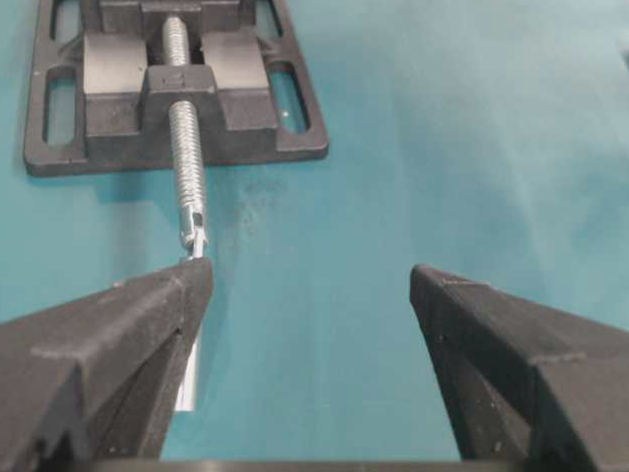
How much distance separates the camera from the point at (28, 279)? Depth: 303 mm.
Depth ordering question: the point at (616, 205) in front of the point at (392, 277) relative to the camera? no
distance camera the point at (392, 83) Approximately 435 mm.
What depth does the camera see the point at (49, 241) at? Around 318 mm.
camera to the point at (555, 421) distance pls Approximately 92 mm.
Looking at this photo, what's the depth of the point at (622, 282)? Depth: 353 mm.
